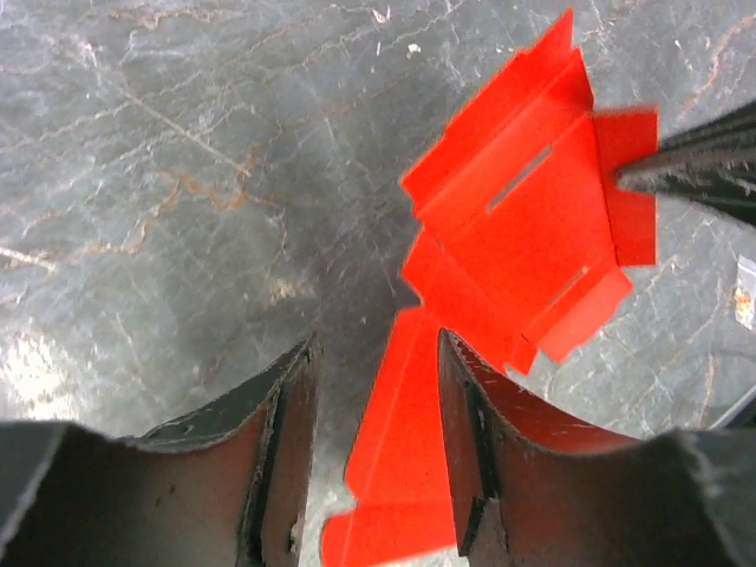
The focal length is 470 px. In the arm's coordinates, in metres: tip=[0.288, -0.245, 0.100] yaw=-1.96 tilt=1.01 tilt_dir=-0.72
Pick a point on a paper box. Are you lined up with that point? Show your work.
Paper box: at (520, 225)
Where the gripper would land, going straight down: (296, 333)
Gap right in the picture: about 0.082 m
Gap up in the picture: about 0.050 m
Picture right, in the arm's axes = (cos(yaw), sin(yaw)) = (cos(-1.96), sin(-1.96)) = (-0.379, -0.925)
Picture up, in the arm's axes = (-sin(yaw), cos(yaw)) = (0.925, -0.379)
Move = gap right * picture right + gap up * picture up = 0.082 * (-0.379, -0.925) + 0.050 * (0.925, -0.379) = (0.015, -0.095) m
Target = tip + move = (0.288, -0.245) + (0.015, -0.095) = (0.303, -0.340) m
Length of the move = sqrt(0.015^2 + (-0.095)^2) = 0.096 m
Lined up (within 0.02 m)? 0.096 >= 0.02, so no
